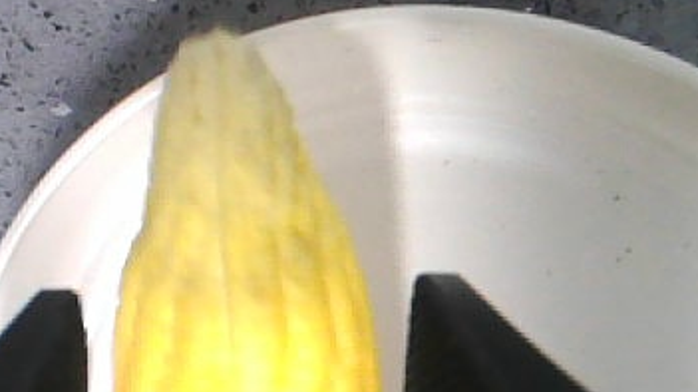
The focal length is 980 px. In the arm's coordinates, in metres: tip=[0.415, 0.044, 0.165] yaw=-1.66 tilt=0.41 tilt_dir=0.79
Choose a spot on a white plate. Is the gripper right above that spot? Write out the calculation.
White plate: pixel (689, 251)
Where the gripper would land: (262, 323)
Offset right in the picture ≈ 0.057 m
Offset up in the picture ≈ -0.002 m
Picture right, in the arm's axes = (cos(yaw), sin(yaw)) = (cos(-1.66), sin(-1.66)) = (-0.089, -0.996)
Picture up, in the arm's axes = (-sin(yaw), cos(yaw)) = (0.996, -0.089)
Move = offset right × picture right + offset up × picture up = 0.057 × (-0.089, -0.996) + (-0.002) × (0.996, -0.089) = (-0.007, -0.057) m
New position = tip + move = (0.415, 0.044) + (-0.007, -0.057) = (0.408, -0.013) m
Distance to move = √((-0.007)² + (-0.057)²) = 0.057 m
Lined up (within 0.02 m)? 0.057 ≥ 0.02, so no
